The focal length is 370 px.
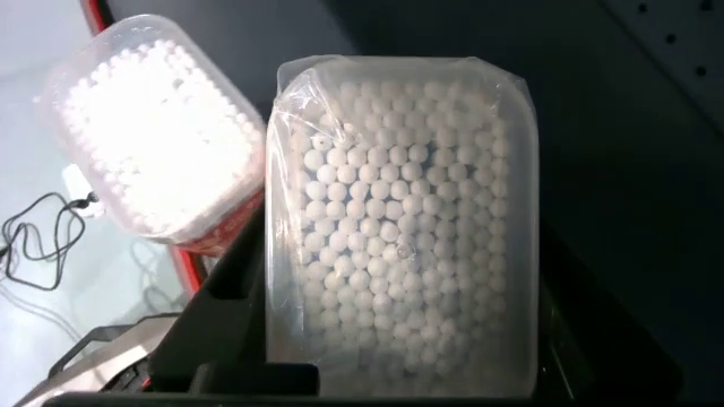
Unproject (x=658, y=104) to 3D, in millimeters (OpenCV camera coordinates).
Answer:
(164, -54, 202)

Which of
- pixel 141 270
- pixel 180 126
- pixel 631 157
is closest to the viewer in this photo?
pixel 180 126

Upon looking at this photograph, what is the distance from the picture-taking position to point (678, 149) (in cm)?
19.5

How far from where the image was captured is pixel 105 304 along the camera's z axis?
1.029 metres

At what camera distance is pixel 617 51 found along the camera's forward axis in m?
0.214

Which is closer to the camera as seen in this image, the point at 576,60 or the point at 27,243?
the point at 576,60

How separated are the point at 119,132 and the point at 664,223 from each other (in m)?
0.259

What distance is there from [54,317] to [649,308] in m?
1.348

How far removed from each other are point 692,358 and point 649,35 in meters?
0.170

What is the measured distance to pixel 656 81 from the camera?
0.672 feet

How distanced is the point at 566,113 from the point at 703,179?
74 mm

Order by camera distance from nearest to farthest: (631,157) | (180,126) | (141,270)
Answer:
(180,126) → (631,157) → (141,270)

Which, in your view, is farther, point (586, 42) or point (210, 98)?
point (586, 42)

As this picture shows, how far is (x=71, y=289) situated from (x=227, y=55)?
1134 millimetres

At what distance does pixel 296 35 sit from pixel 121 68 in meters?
0.135

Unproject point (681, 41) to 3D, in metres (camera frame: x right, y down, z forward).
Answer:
(0.170, -0.085, 0.195)

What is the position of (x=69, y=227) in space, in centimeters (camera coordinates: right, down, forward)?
(-83.5, 7.2, 106.6)

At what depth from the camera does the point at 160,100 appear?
0.482 ft

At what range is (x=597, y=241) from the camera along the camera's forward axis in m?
0.195

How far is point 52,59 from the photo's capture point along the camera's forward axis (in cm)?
111.4

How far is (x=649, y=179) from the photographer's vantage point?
19.6 cm

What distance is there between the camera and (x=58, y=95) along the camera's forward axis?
14.7 cm
